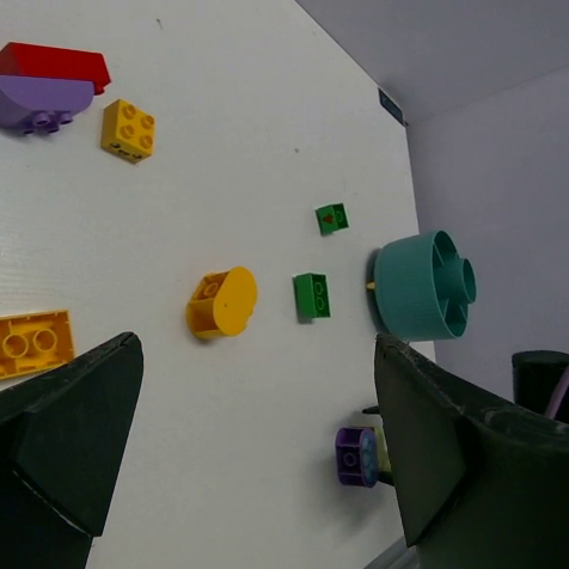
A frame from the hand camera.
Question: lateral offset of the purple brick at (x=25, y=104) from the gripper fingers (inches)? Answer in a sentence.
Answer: I need to move sideways to line up with the purple brick at (x=25, y=104), and the move is 5.3 inches left.

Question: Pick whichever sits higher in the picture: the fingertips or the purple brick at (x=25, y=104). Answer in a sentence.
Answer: The purple brick at (x=25, y=104) is higher in the picture.

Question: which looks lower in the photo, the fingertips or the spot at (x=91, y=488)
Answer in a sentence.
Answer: The spot at (x=91, y=488) is lower in the photo.

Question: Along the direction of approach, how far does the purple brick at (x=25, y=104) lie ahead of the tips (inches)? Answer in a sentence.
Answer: Counting only the direction the gripper points, the purple brick at (x=25, y=104) is ahead of the jaw tips by 6.5 inches.

